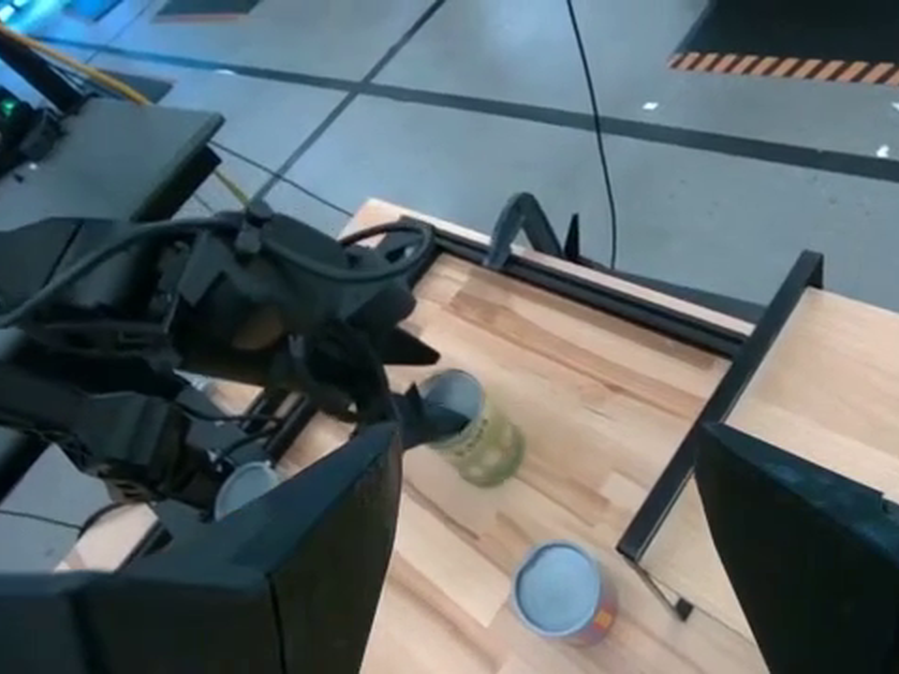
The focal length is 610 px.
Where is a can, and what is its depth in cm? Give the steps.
Pixel: (486, 450)
Edges: (439, 452), (495, 405)
Size in the image = sqrt((495 - 439)**2 + (452 - 405)**2) = 73 px
Actual size ~ 6.0 cm
Distance = focal length * actual size / size in the image = 610 * 6.0 / 73 = 50.1 cm
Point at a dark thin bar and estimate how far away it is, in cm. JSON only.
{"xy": [806, 278], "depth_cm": 35.0}
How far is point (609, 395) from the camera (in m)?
0.553
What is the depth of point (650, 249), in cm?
169.9
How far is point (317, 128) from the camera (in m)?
2.865
